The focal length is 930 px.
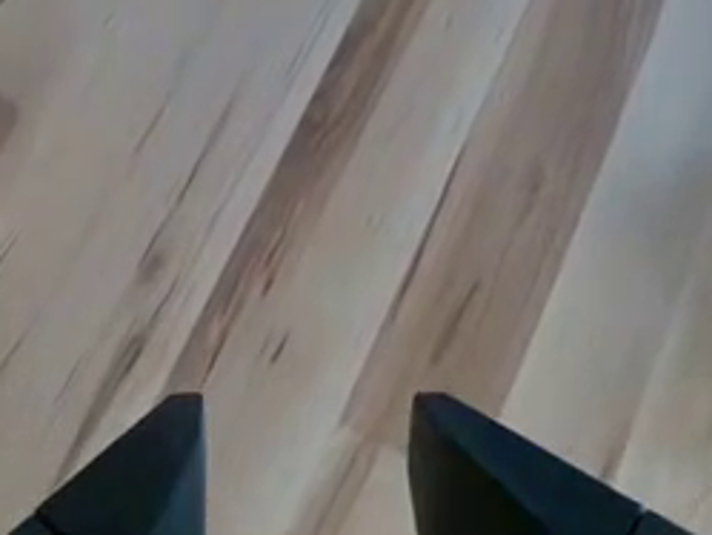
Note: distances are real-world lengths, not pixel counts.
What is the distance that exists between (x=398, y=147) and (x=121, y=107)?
0.07 m

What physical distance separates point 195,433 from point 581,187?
0.672 ft

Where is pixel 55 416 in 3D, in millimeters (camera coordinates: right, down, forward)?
(-66, 32, 195)

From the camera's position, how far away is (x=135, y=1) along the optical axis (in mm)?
211

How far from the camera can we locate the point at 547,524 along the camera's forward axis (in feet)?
0.24

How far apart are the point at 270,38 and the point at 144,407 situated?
9.5cm

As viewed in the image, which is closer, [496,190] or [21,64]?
[21,64]

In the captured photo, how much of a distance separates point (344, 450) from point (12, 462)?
0.08m

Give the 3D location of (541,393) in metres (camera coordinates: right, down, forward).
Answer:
(0.050, 0.035, 0.265)

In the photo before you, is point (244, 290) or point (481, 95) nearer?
point (244, 290)

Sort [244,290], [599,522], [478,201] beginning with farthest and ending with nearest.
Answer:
[478,201]
[244,290]
[599,522]

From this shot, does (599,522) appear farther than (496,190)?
No

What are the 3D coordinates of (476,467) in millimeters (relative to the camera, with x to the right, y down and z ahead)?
(10, 18, 84)

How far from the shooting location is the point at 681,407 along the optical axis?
292 millimetres

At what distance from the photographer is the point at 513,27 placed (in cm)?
26.9

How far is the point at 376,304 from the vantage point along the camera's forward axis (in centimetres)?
23.9

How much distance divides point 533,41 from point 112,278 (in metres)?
0.14

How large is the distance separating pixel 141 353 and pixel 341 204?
0.211 ft

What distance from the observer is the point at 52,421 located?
0.19m

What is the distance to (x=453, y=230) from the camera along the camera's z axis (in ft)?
0.83

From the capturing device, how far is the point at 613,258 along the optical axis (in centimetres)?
28.2

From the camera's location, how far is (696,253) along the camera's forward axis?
11.79 inches

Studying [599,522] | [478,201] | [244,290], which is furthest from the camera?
[478,201]
